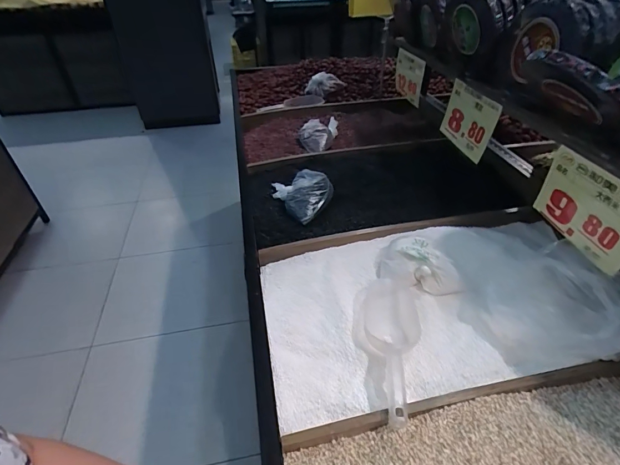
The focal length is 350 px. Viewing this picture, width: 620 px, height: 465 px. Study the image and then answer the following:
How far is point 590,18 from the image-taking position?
647 mm

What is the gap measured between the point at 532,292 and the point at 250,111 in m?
1.316

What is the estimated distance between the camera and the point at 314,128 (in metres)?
1.324

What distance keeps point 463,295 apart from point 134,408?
61.18 inches

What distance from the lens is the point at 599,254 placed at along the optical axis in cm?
61.6

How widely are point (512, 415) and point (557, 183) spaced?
0.456 m

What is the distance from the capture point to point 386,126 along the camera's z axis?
1.415m

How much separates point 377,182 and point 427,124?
56.3 centimetres

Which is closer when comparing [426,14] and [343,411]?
[343,411]

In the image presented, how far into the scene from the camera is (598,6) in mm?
648

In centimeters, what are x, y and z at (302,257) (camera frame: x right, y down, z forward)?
(-1.7, 5.8, 82.4)

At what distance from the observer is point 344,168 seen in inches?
43.49

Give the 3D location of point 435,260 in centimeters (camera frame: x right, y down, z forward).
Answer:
(26.1, 5.8, 72.3)

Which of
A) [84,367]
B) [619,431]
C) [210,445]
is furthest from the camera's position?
[84,367]

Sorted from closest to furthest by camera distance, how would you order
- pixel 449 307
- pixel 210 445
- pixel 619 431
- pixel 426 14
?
pixel 619 431 < pixel 449 307 < pixel 426 14 < pixel 210 445

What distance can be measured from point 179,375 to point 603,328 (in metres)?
1.648

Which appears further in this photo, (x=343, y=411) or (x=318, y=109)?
(x=318, y=109)

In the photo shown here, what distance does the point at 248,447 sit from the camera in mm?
1391

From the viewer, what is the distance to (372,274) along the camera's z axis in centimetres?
75.4

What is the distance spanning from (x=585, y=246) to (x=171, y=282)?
2019mm

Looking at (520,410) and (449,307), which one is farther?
(449,307)

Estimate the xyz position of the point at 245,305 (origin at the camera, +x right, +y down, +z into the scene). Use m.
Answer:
(-0.353, 0.396, 1.902)

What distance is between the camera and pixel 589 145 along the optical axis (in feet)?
2.044
